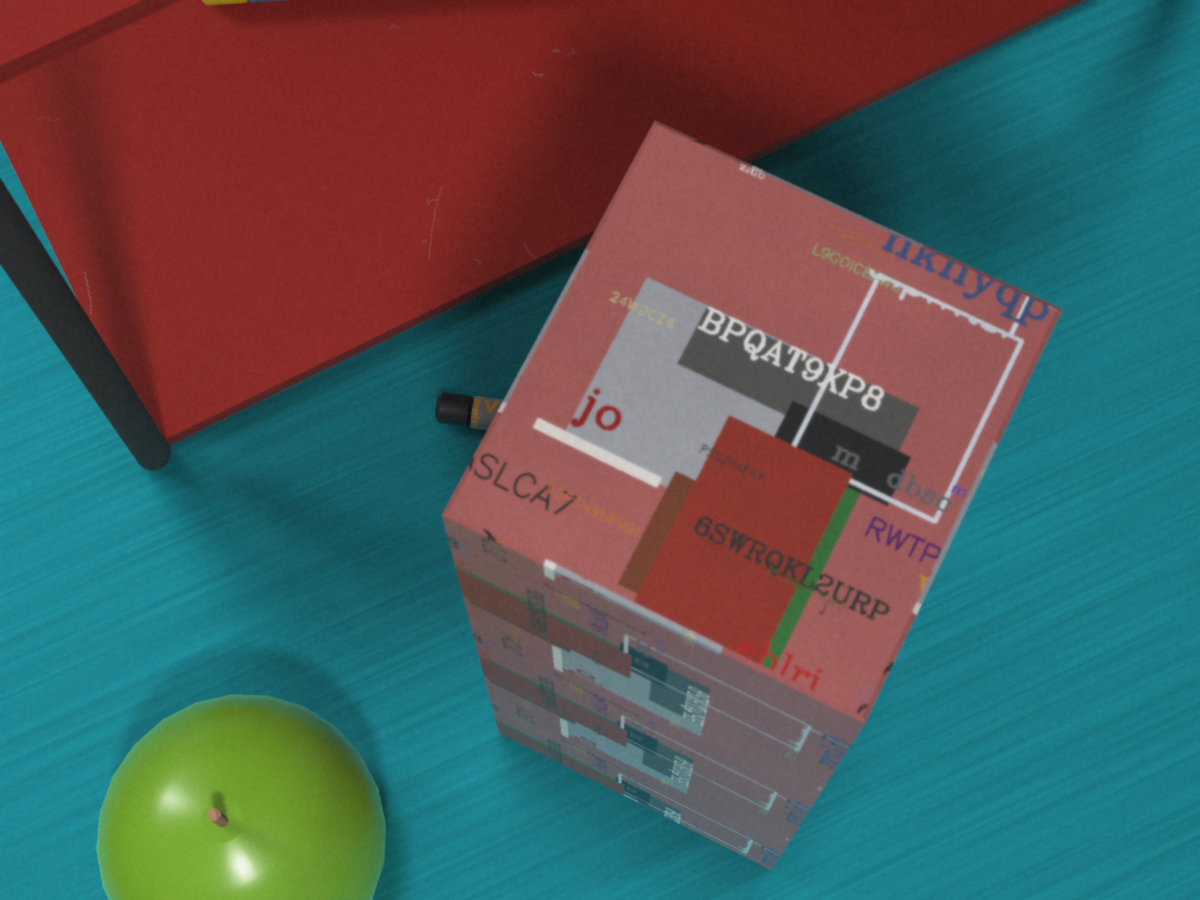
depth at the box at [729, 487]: 34.7 centimetres
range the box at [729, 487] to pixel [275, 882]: 17.4 centimetres
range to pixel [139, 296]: 56.0 centimetres
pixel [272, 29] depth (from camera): 57.9 centimetres
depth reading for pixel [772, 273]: 35.7 centimetres
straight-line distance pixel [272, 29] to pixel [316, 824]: 20.6 centimetres
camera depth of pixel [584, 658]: 39.8 centimetres
